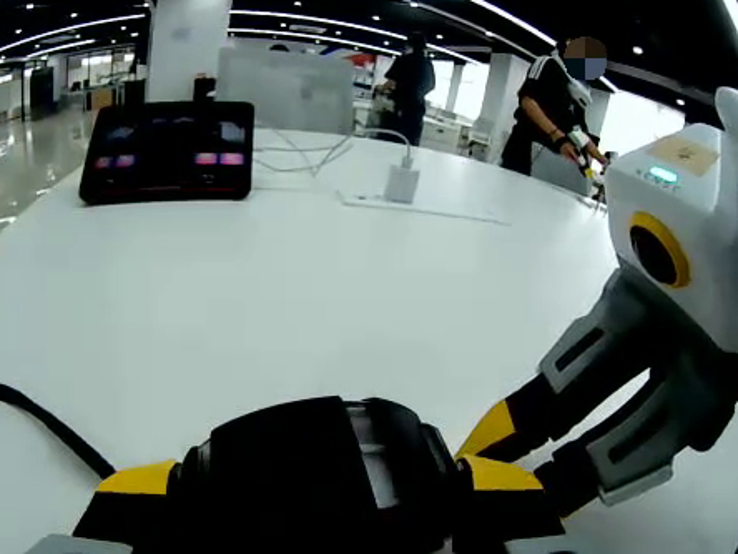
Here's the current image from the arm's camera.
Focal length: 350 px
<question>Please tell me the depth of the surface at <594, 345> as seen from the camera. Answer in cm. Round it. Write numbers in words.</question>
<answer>thirteen centimetres</answer>
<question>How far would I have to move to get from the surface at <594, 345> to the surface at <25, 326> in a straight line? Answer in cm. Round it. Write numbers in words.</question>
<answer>thirty-five centimetres</answer>
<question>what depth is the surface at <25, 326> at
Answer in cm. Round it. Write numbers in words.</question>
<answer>sixteen centimetres</answer>
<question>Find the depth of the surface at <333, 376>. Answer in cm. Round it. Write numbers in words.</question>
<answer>twenty-one centimetres</answer>
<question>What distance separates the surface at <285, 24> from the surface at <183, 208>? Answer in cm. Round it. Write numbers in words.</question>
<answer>six hundred seventy-one centimetres</answer>
